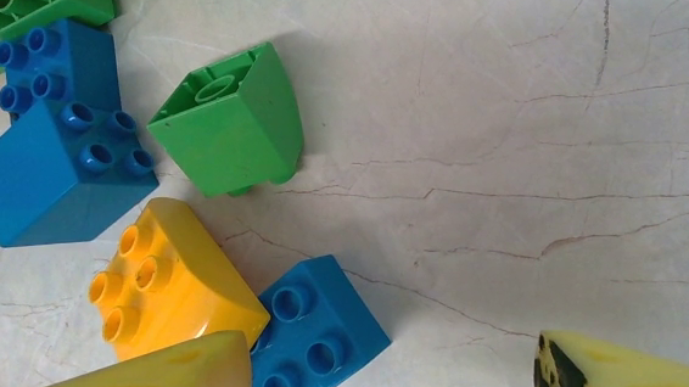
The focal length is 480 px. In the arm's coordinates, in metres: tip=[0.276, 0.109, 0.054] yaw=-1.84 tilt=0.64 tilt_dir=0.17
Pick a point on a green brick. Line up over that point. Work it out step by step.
Green brick: pixel (231, 121)
Spot straight below the gripper: (438, 316)
Gap right in the picture: about -0.048 m
Gap up in the picture: about 0.053 m
Picture right, in the arm's axes = (cos(yaw), sin(yaw)) = (cos(-1.84), sin(-1.84)) = (-0.266, -0.964)
Picture up, in the arm's axes = (-sin(yaw), cos(yaw)) = (0.964, -0.266)
Move = gap right * picture right + gap up * picture up = -0.048 * (-0.266, -0.964) + 0.053 * (0.964, -0.266) = (0.064, 0.032) m
Target = tip + move = (0.276, 0.109) + (0.064, 0.032) = (0.340, 0.141) m
Distance to move = sqrt(0.064^2 + 0.032^2) = 0.072 m
Already lined up (within 0.02 m)? 0.072 >= 0.02, so no
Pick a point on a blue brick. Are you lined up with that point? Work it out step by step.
Blue brick: pixel (304, 349)
Spot straight below the gripper: (438, 316)
Gap right in the picture: about -0.031 m
Gap up in the picture: about -0.007 m
Picture right, in the arm's axes = (cos(yaw), sin(yaw)) = (cos(-1.84), sin(-1.84)) = (-0.266, -0.964)
Picture up, in the arm's axes = (-sin(yaw), cos(yaw)) = (0.964, -0.266)
Move = gap right * picture right + gap up * picture up = -0.031 * (-0.266, -0.964) + (-0.007) * (0.964, -0.266) = (0.001, 0.032) m
Target = tip + move = (0.276, 0.109) + (0.001, 0.032) = (0.277, 0.141) m
Distance to move = sqrt(0.001^2 + 0.032^2) = 0.032 m
Lined up (within 0.02 m)? 0.032 >= 0.02, so no
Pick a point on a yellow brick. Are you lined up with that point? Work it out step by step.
Yellow brick: pixel (171, 278)
Spot straight below the gripper: (438, 316)
Gap right in the picture: about -0.063 m
Gap up in the picture: about 0.013 m
Picture right, in the arm's axes = (cos(yaw), sin(yaw)) = (cos(-1.84), sin(-1.84)) = (-0.266, -0.964)
Picture up, in the arm's axes = (-sin(yaw), cos(yaw)) = (0.964, -0.266)
Move = gap right * picture right + gap up * picture up = -0.063 * (-0.266, -0.964) + 0.013 * (0.964, -0.266) = (0.029, 0.057) m
Target = tip + move = (0.276, 0.109) + (0.029, 0.057) = (0.305, 0.166) m
Distance to move = sqrt(0.029^2 + 0.057^2) = 0.064 m
Lined up (within 0.02 m)? 0.064 >= 0.02, so no
